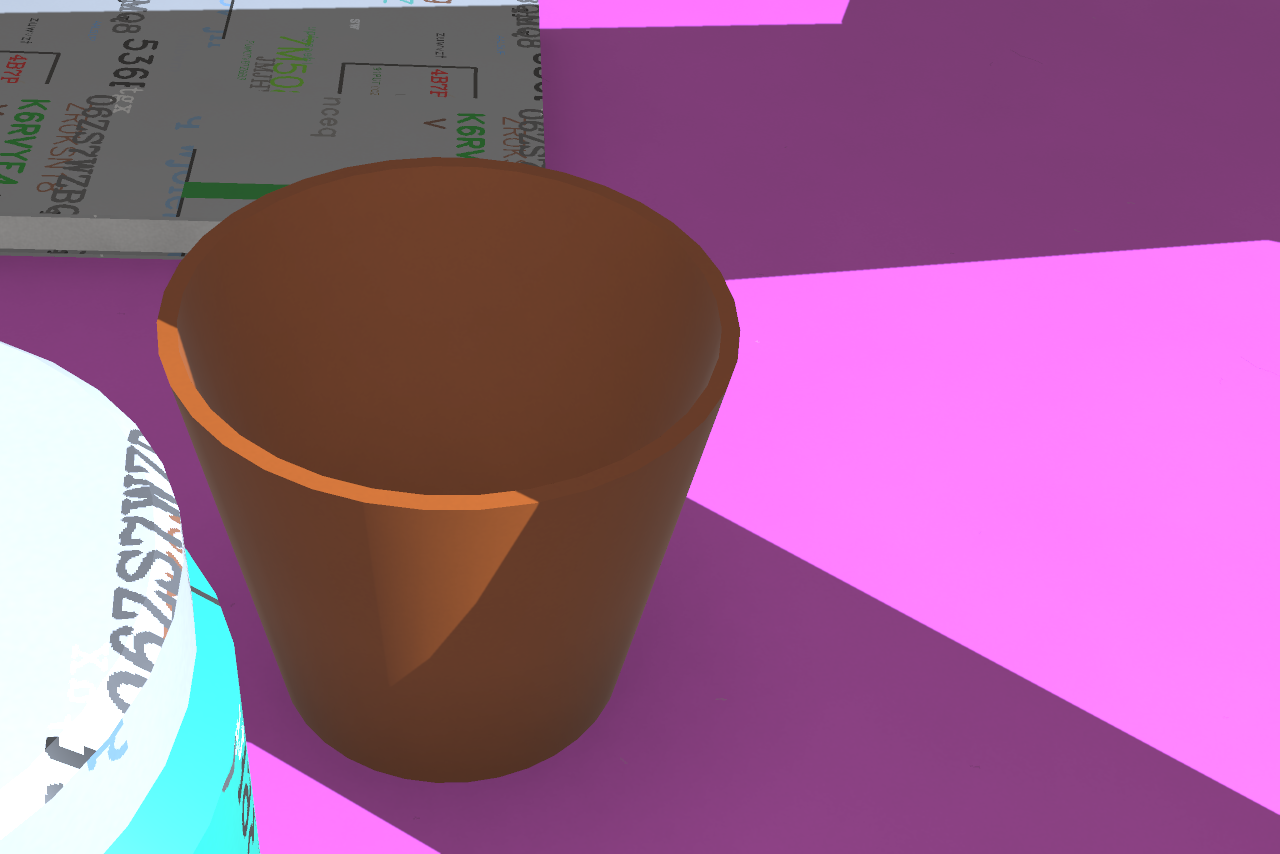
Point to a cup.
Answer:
[448, 393]

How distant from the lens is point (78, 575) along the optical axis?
133mm

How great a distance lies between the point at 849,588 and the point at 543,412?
72mm

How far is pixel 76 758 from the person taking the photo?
122mm

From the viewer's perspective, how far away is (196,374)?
265 mm

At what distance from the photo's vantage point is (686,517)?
0.349 m

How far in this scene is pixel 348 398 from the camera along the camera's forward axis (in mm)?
313

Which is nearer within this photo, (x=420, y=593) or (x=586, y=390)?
(x=420, y=593)

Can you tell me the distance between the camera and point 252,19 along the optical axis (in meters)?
0.471

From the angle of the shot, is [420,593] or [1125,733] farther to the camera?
[1125,733]

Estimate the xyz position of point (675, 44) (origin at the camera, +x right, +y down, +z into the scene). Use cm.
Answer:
(1.1, -11.6, 50.5)

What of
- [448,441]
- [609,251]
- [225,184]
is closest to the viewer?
[609,251]

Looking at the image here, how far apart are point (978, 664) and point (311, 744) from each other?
0.418ft

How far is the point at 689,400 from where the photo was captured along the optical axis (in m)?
0.281

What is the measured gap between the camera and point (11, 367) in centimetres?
15.2

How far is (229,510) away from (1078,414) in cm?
20.9

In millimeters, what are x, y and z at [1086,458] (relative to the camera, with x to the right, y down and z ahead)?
(100, 7, 373)

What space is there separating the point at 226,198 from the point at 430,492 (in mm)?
115
